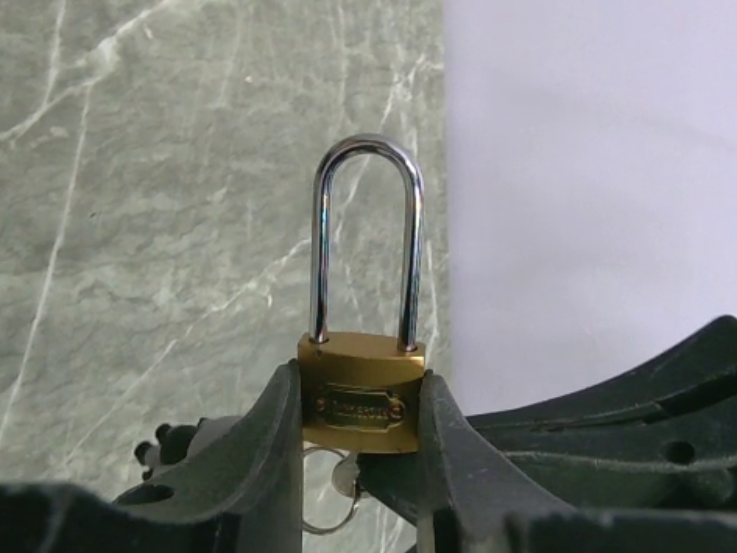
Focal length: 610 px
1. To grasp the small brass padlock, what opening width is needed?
2.5 centimetres
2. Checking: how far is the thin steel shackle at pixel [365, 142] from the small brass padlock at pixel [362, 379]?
5.3 centimetres
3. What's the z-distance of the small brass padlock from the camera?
14.0 centimetres
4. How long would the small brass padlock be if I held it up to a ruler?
7.3 centimetres
